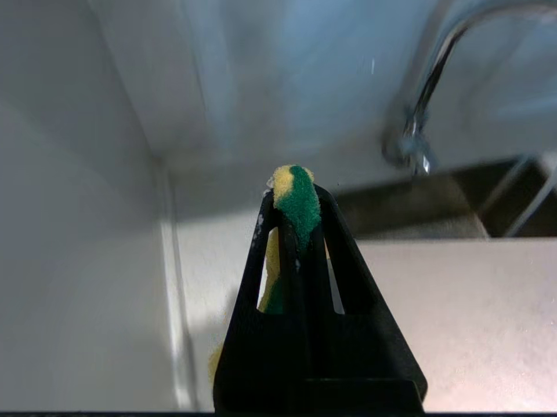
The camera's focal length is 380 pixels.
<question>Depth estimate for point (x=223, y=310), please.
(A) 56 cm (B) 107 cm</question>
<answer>A</answer>
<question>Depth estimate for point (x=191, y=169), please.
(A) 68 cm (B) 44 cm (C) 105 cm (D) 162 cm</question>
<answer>A</answer>
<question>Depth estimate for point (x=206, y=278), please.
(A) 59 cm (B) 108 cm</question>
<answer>A</answer>
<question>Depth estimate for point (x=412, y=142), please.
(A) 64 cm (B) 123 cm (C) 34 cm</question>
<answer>A</answer>
